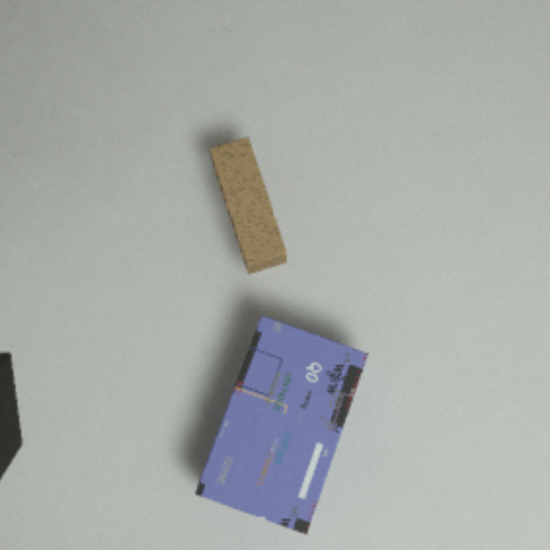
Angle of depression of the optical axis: 80 degrees
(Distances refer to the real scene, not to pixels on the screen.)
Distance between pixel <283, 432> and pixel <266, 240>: 11.7 cm
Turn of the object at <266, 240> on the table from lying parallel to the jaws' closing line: 70 degrees
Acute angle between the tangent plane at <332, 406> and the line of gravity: 90 degrees
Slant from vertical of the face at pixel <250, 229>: 90 degrees
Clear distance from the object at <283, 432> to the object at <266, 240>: 3.3 cm
